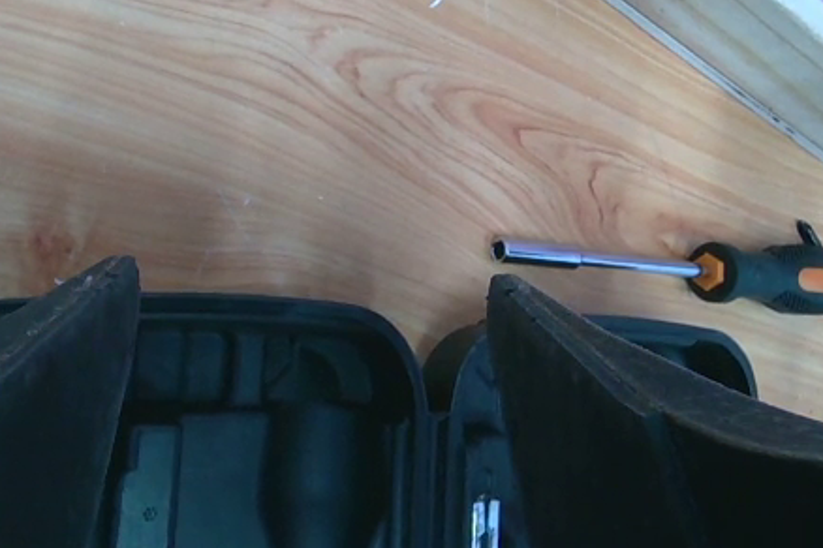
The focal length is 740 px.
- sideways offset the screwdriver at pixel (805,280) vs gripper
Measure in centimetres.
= right: 20.2
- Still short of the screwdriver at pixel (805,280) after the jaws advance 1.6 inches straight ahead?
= Yep
